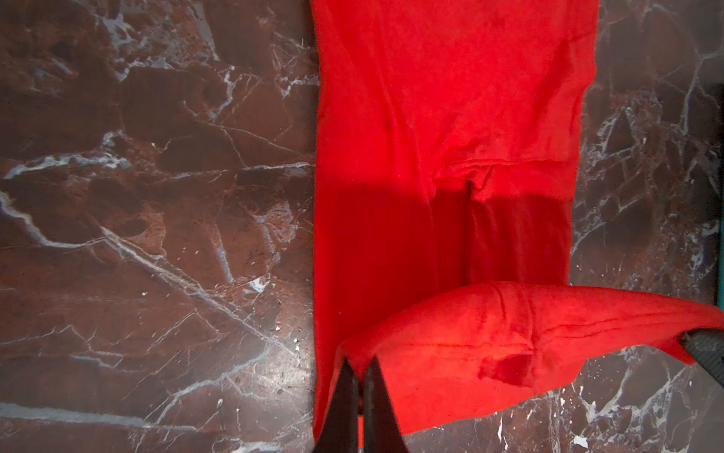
(1) Give me the depth of pixel (442,49). Use cm.
Solution: Approx. 19.2 cm.
(2) Tell me the distance from the viewpoint to pixel (572,316). Use cm.
Solution: Approx. 14.9 cm.
(3) What's the depth to pixel (95,197), in cm?
Solution: Approx. 14.6 cm.
